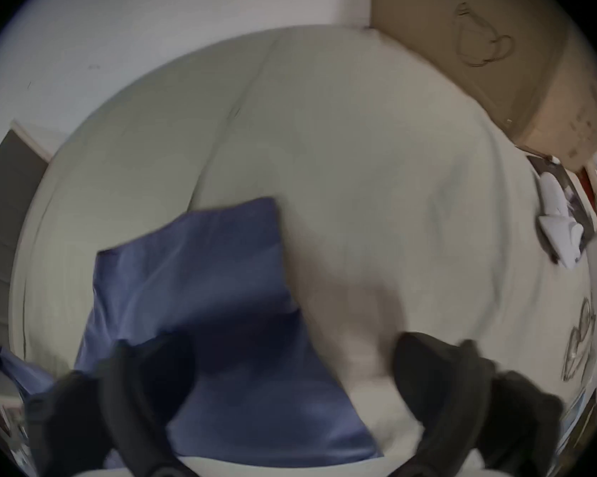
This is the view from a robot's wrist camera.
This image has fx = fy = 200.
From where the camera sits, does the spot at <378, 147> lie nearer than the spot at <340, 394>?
No
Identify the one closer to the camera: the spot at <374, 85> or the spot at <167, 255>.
spot at <167, 255>
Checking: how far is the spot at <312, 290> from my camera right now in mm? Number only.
98
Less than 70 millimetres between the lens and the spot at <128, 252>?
No
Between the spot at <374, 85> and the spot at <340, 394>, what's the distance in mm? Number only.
268
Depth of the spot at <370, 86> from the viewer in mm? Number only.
168
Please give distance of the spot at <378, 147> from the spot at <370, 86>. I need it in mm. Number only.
104
